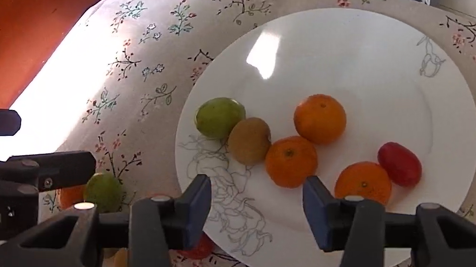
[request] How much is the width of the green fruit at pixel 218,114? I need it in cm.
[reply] It measures about 3 centimetres.
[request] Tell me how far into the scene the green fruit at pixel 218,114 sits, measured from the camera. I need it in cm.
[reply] The green fruit at pixel 218,114 sits about 23 centimetres away.
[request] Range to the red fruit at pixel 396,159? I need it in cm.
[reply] Somewhere near 19 centimetres.
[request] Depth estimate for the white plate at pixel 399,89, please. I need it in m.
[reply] Somewhere near 0.23 metres.
